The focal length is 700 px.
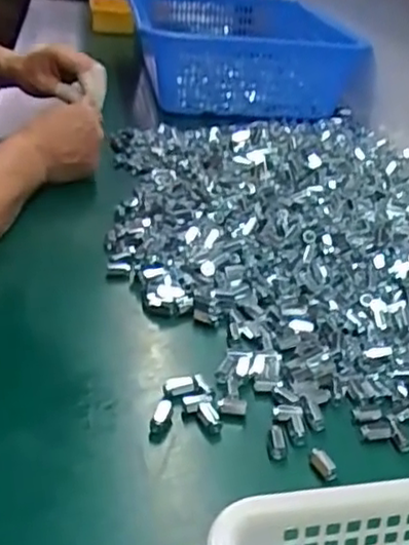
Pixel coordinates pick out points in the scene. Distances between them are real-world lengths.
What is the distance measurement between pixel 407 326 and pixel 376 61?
2.009 feet

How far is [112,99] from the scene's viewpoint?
1.25 metres

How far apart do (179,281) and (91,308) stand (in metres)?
0.08

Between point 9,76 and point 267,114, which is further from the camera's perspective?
point 267,114

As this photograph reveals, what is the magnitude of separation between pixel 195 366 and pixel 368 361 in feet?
0.46

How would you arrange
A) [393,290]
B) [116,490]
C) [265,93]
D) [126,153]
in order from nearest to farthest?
[116,490] → [393,290] → [126,153] → [265,93]

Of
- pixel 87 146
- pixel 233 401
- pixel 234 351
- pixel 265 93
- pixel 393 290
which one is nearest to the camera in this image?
pixel 233 401

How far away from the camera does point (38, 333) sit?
23.32 inches

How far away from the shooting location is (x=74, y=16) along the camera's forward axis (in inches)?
69.01

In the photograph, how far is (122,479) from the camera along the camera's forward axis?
443 mm

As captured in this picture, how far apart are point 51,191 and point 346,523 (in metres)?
0.59

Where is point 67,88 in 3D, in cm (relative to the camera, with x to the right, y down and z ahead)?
(-17.7, -23.8, 92.5)

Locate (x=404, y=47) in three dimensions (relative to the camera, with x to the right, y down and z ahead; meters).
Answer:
(0.284, -0.319, 0.983)

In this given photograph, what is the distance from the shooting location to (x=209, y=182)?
0.74m

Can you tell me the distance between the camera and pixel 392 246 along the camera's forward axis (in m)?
0.68

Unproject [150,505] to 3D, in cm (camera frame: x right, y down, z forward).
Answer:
(-3.3, 14.3, 42.7)

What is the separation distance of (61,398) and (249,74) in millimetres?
743

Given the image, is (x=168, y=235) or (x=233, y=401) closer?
(x=233, y=401)

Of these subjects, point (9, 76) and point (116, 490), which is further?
point (9, 76)

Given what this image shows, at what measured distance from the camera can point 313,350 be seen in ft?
1.85

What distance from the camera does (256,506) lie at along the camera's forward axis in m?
0.33

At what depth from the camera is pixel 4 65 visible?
0.97 meters

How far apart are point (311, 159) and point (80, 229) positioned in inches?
10.91
